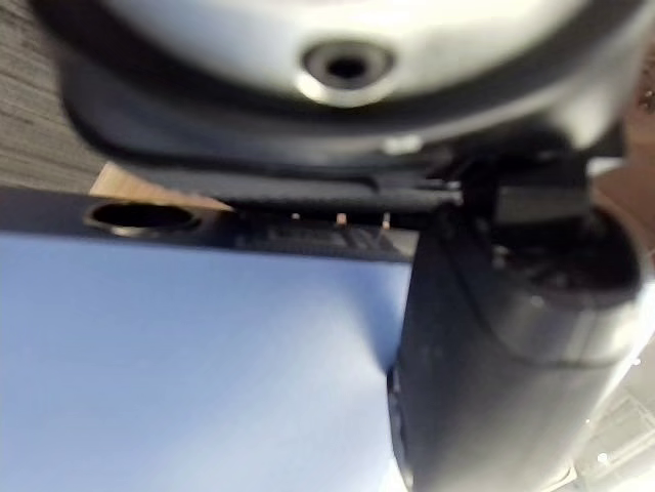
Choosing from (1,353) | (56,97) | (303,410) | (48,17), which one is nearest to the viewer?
(48,17)

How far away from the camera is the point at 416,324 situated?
7.4 centimetres

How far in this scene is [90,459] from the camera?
0.258 feet

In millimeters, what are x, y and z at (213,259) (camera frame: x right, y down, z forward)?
(-29, -1, 68)

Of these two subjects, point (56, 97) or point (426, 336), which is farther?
point (56, 97)

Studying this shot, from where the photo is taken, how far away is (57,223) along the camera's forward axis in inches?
2.54

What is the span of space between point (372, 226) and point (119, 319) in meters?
0.067

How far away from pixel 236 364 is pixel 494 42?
0.085 meters

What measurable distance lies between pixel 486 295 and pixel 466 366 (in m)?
0.022

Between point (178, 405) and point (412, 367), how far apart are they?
6.2 centimetres

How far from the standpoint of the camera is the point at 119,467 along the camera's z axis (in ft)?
0.267

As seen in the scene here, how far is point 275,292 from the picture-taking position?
74mm

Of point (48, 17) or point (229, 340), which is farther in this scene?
point (229, 340)

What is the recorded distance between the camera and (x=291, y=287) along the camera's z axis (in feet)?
0.243

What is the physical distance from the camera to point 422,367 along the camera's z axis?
74 millimetres

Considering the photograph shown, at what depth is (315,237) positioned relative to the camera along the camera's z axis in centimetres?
8.1

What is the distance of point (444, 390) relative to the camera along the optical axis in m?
0.070

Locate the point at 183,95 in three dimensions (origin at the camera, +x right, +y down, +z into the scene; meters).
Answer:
(-0.025, -0.027, 0.048)

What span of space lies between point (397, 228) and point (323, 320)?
0.033 m

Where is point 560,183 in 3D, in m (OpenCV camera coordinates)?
(0.036, -0.013, 0.050)

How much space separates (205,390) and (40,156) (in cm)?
89.4

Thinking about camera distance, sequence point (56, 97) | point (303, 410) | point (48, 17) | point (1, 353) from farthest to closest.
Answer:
point (56, 97) > point (303, 410) > point (1, 353) > point (48, 17)
